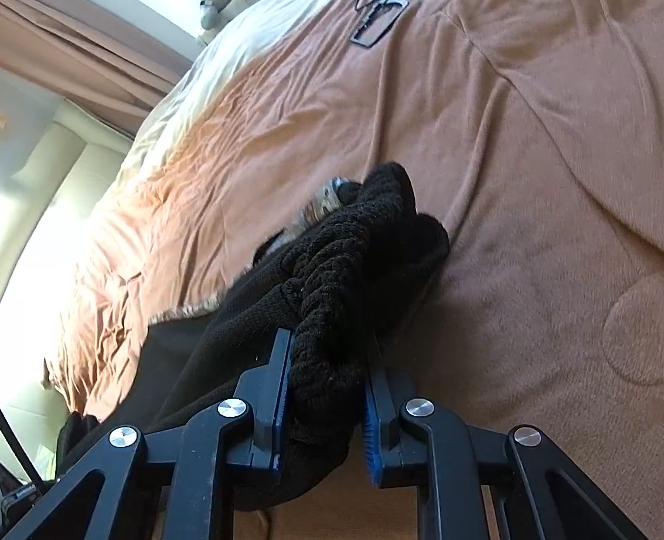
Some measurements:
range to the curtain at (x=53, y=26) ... 98 cm
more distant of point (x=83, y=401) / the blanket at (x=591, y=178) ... point (x=83, y=401)
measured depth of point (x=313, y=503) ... 19 cm
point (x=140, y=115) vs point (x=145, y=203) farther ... point (x=140, y=115)
